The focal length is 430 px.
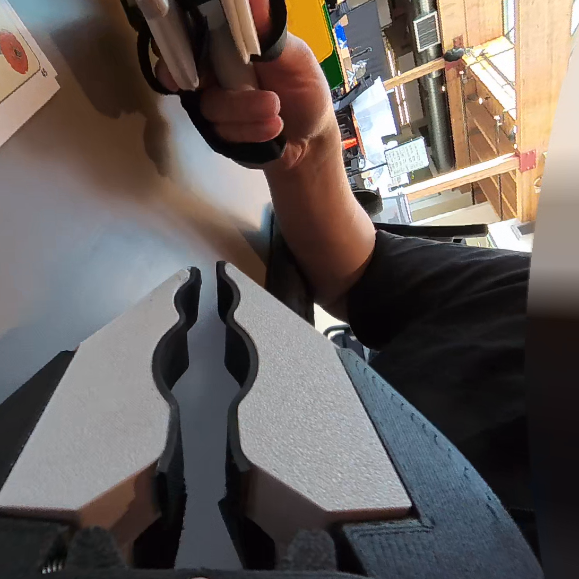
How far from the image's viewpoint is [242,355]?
99 mm

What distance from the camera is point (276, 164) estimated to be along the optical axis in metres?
0.328

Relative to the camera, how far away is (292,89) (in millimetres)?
272

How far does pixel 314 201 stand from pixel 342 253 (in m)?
0.066

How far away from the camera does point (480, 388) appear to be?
33.7cm

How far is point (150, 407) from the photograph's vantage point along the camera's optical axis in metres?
0.077

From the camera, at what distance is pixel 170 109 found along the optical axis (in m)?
0.290

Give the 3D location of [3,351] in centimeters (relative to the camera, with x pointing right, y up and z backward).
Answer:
(-8.7, -1.9, -11.6)

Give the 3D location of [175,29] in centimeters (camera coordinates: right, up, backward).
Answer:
(-5.4, 12.1, -19.8)

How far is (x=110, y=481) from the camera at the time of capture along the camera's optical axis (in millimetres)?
63

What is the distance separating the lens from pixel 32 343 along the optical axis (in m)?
0.128

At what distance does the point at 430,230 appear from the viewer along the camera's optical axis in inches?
43.04

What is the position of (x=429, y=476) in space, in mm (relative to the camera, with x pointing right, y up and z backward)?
(22, -30, -73)
